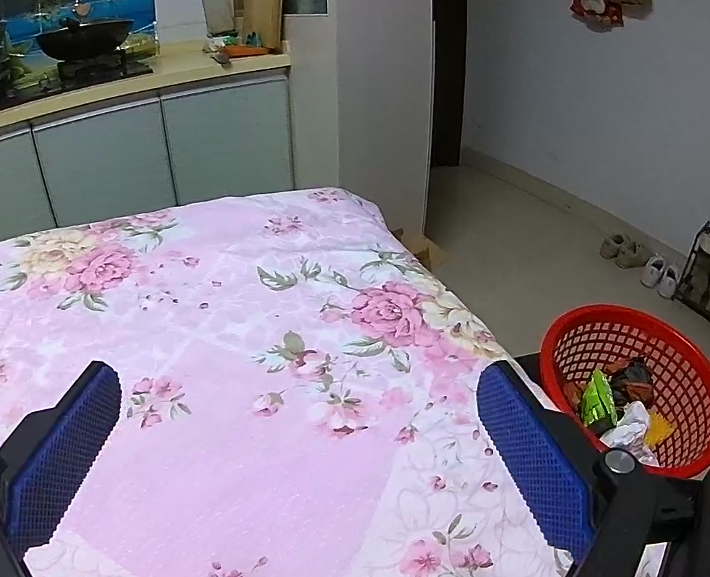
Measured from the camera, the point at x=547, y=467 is 0.079 m away.
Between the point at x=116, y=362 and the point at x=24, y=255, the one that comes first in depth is the point at x=116, y=362.
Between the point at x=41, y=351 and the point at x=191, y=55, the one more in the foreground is the point at x=41, y=351.
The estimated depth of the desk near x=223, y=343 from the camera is 0.343 m.
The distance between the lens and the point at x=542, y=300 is 1.501 m.
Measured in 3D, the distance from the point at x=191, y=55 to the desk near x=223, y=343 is 1.336 m.
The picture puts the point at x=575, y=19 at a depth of 1.607 m.
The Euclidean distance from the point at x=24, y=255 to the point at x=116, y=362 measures 0.232 m.
